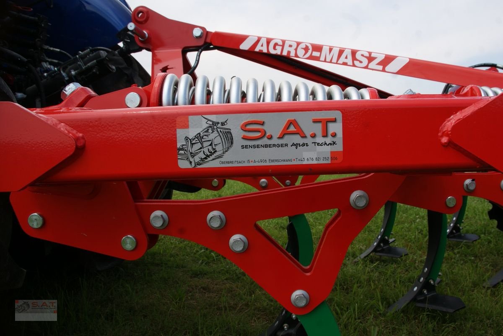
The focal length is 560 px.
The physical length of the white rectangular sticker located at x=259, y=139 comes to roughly 25.4 centimetres.
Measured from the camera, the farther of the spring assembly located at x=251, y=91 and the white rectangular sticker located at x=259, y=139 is the spring assembly.
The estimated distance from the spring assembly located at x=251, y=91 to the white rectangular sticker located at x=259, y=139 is 21.8 centimetres.
